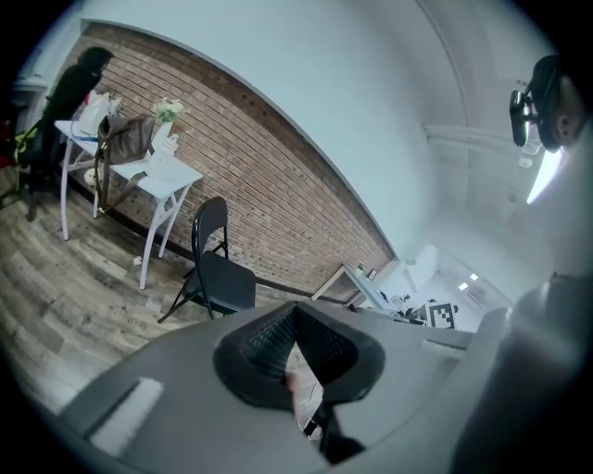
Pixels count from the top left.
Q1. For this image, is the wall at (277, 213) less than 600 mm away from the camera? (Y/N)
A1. N.

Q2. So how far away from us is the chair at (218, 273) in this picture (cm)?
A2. 75 cm.

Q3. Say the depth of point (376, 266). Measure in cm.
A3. 236 cm.

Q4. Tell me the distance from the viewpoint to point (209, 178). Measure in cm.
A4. 89 cm.

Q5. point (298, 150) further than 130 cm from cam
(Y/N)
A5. N.

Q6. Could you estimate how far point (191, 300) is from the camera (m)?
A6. 0.54 m.

